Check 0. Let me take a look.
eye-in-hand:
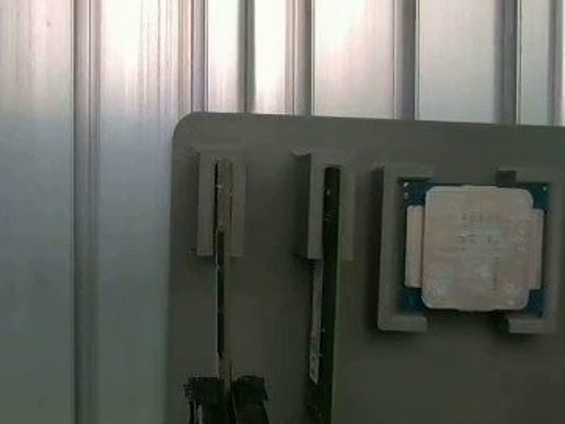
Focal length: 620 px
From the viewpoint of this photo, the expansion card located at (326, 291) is 21.0 cm away.
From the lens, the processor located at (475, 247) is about 22.4 cm away.
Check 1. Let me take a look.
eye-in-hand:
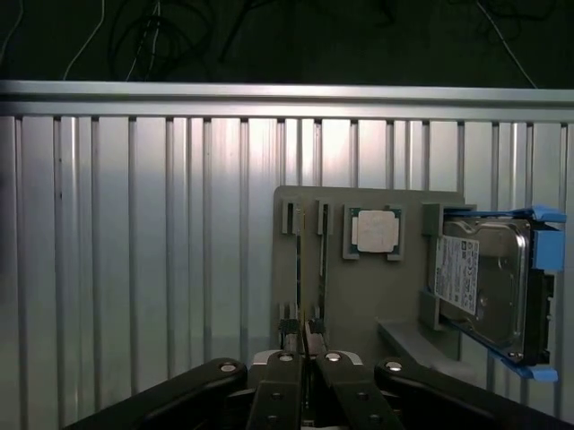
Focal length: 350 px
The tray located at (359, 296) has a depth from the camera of 37.9 cm.
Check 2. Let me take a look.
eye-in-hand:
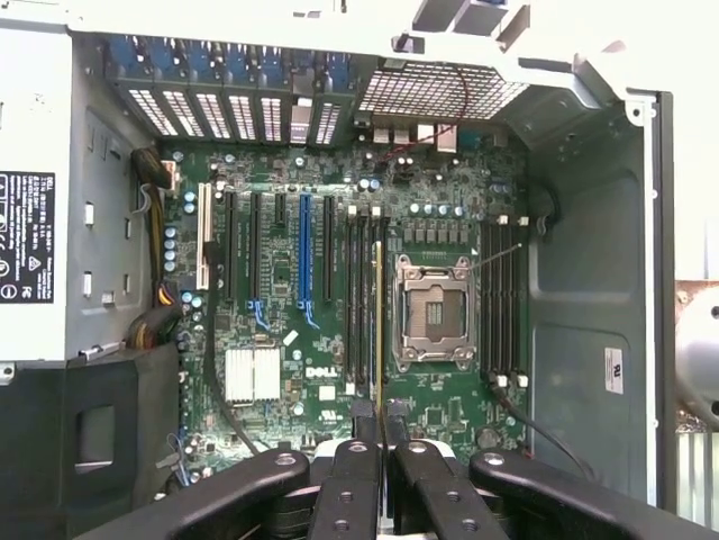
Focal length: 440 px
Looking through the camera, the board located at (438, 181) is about 40.2 cm away.
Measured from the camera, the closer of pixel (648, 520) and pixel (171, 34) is pixel (648, 520).
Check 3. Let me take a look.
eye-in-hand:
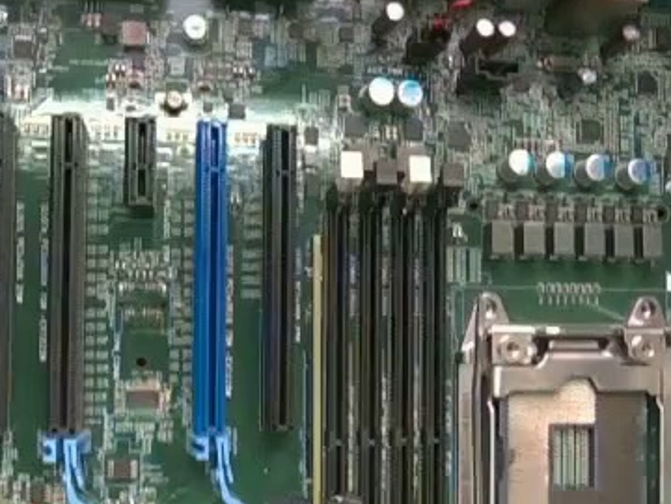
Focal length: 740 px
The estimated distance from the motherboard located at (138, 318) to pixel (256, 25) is 9.6 cm.
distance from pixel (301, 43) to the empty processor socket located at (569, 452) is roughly 15.4 cm
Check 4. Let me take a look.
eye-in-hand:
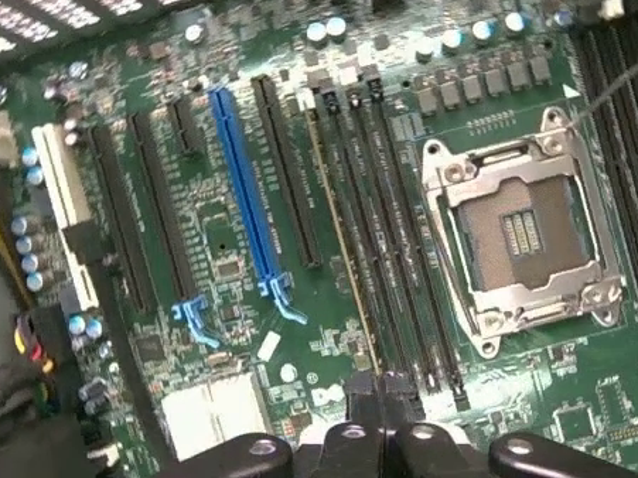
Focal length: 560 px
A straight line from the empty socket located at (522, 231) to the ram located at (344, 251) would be 8.2 cm long.
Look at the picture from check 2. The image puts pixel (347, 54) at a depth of 24.7 cm.
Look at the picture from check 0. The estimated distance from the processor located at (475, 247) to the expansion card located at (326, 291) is 5.5 cm.
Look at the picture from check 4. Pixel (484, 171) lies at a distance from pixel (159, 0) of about 16.5 cm.
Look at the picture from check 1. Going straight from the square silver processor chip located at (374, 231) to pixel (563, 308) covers 24.6 cm.
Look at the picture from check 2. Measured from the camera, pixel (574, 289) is 35.2 cm away.
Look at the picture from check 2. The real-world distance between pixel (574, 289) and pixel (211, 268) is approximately 29.0 cm.
